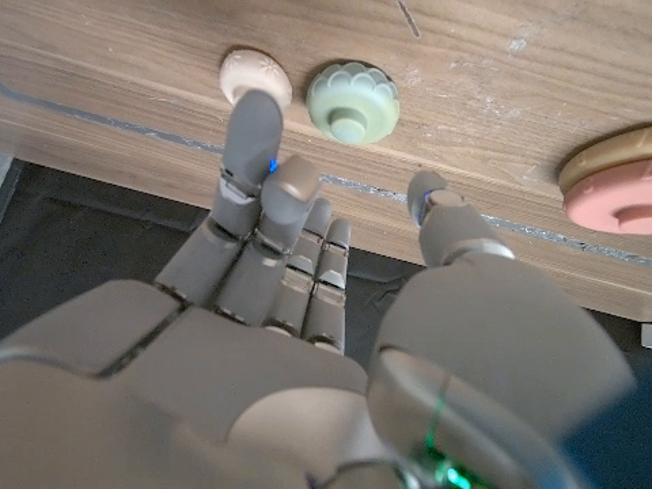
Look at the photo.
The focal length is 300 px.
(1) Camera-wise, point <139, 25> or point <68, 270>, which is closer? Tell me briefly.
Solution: Of point <139, 25> and point <68, 270>, the one in front from the camera's view is point <139, 25>.
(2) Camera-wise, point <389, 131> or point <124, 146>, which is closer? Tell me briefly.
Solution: Of point <389, 131> and point <124, 146>, the one in front from the camera's view is point <389, 131>.
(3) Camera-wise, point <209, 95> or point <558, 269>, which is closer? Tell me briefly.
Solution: Of point <209, 95> and point <558, 269>, the one in front from the camera's view is point <209, 95>.
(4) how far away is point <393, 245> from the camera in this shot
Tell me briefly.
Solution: The estimated depth of point <393, 245> from the camera is 20.5 inches.
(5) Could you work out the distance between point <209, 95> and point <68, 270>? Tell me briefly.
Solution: The actual distance between point <209, 95> and point <68, 270> is close to 18.9 inches.
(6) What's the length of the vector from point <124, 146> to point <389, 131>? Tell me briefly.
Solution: Measured in 3D, the distance from point <124, 146> to point <389, 131> is 13.4 inches.
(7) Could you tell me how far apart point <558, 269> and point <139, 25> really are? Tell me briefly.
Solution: The direct distance between point <558, 269> and point <139, 25> works out to 22.0 inches.
